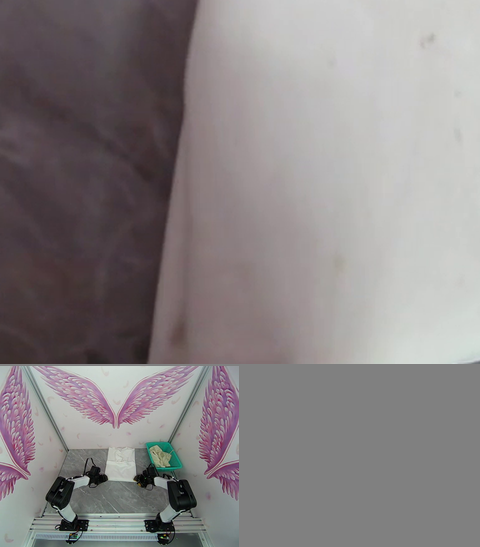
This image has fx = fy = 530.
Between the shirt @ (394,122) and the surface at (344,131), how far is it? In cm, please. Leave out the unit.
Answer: 1.7
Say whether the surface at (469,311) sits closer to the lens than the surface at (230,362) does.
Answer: no
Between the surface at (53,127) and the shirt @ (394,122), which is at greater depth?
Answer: shirt @ (394,122)
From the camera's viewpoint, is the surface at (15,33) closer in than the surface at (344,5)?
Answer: yes
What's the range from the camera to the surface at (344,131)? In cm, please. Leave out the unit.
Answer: 10.2
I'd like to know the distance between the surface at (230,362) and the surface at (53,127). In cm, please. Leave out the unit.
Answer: 5.0
